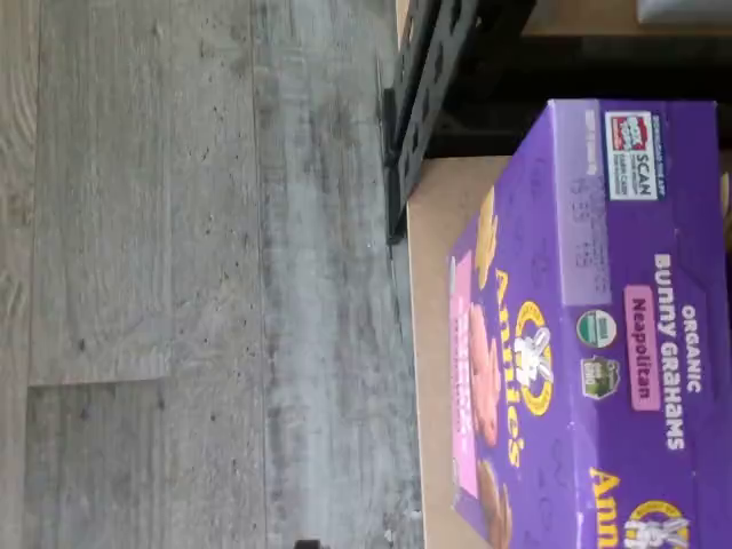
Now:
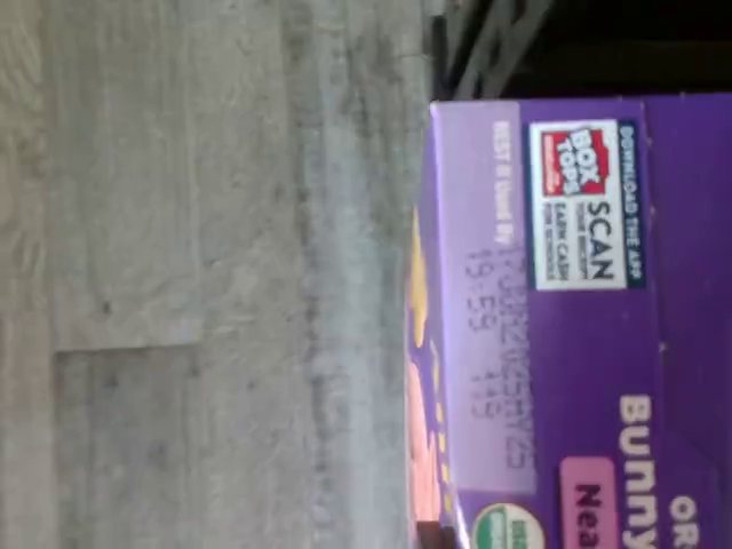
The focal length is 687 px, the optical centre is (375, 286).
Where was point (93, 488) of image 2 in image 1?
[59, 516]
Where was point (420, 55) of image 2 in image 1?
[374, 122]
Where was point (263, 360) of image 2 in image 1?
[226, 393]
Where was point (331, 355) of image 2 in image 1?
[290, 388]
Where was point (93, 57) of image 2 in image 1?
[82, 121]
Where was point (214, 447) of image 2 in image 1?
[177, 476]
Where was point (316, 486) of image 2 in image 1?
[272, 514]
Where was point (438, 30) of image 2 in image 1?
[389, 100]
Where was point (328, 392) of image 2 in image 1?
[286, 423]
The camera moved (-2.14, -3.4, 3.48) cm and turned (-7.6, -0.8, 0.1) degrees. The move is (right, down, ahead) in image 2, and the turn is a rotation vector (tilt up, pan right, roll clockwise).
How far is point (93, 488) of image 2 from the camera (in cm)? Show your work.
In image 1: (59, 516)
Lens distortion: small
With the camera's turn undone = (59, 516) rotated by (7.6, 0.8, -0.1) degrees = (81, 418)
Parallax in y = 418 - 488 = -70 px
Pixels from centre = 418 - 286 = 132 px
Depth = (focal length * move down - pixels from centre * move ahead) / parallax = (687 * (-3.4) - 132 * 3.48) / (-70) = (-2335.8 - 459.36) / (-70) = -2795.16 / (-70) = 39.9 cm
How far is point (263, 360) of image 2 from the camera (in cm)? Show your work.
In image 1: (226, 393)
Lens distortion: small
With the camera's turn undone = (226, 393) rotated by (7.6, 0.8, -0.1) degrees = (238, 301)
Parallax in y = 301 - 360 = -59 px
Pixels from centre = 301 - 286 = 15 px
Depth = (focal length * move down - pixels from centre * move ahead) / parallax = (687 * (-3.4) - 15 * 3.48) / (-59) = (-2335.8 - 52.2) / (-59) = -2388 / (-59) = 40.5 cm
